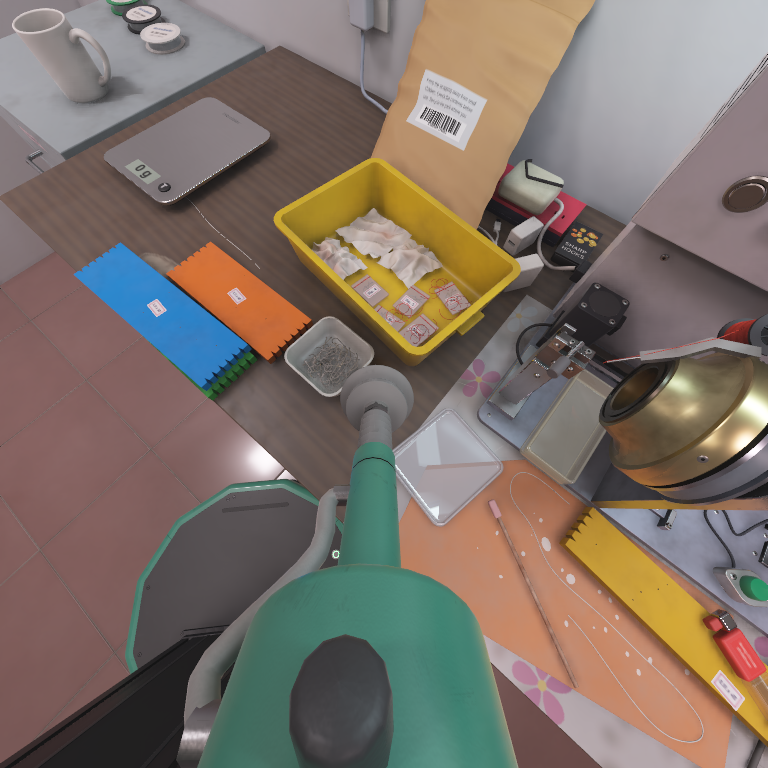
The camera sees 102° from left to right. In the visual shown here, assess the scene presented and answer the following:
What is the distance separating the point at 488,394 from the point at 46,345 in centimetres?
168.5

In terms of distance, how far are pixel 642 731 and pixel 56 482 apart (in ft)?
4.992

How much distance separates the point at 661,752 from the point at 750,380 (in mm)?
322

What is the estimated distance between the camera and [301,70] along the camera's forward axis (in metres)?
0.619

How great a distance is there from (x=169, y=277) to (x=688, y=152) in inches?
21.63

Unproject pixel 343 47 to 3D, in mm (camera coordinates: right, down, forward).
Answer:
(-75, -621, 574)

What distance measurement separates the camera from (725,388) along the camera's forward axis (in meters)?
0.195

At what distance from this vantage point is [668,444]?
20.6 cm

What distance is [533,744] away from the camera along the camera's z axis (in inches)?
32.32

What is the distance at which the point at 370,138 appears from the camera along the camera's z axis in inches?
21.53

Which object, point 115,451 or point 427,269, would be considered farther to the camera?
point 115,451

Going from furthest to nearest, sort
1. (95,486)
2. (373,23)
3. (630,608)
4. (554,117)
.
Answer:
(95,486) > (373,23) > (554,117) > (630,608)

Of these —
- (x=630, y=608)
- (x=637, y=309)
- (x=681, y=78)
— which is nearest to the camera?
(x=630, y=608)

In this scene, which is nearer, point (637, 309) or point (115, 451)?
point (637, 309)

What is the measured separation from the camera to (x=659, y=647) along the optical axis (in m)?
0.287

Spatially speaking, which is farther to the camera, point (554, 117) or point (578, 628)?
point (554, 117)

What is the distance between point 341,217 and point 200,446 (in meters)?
0.979

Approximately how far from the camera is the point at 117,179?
0.499 m

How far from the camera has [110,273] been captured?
0.402m

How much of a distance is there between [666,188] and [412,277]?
260mm

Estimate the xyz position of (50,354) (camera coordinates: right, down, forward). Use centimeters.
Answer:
(-129.3, -11.4, 120.5)

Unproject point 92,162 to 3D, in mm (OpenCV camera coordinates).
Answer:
(-480, -365, 512)

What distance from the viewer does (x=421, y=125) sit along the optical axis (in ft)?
1.403
